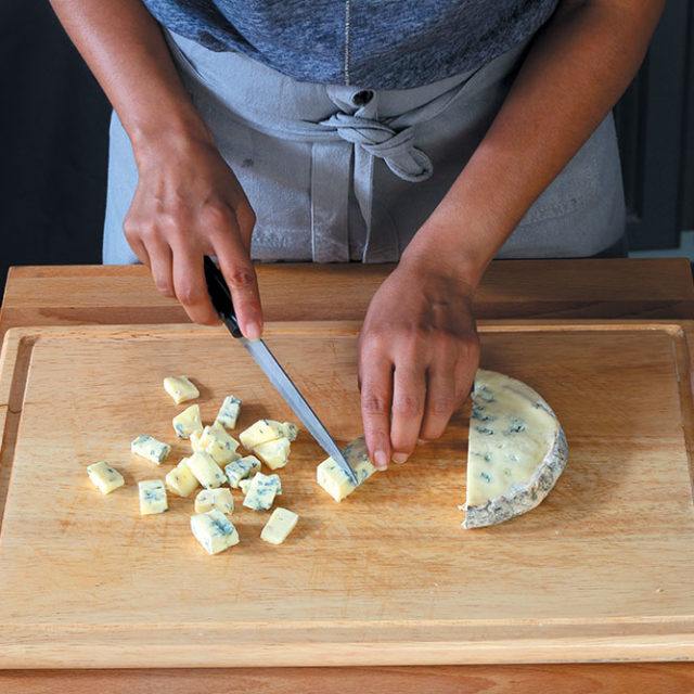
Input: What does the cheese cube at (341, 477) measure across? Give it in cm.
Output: 2.8 cm
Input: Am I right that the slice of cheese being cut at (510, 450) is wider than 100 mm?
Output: no
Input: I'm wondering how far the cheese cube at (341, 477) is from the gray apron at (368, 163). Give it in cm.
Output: 27.2 cm
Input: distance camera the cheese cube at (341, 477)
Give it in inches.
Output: 43.4 in
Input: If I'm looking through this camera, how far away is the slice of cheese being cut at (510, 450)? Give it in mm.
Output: 1121 mm
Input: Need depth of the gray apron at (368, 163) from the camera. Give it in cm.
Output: 123.4 cm
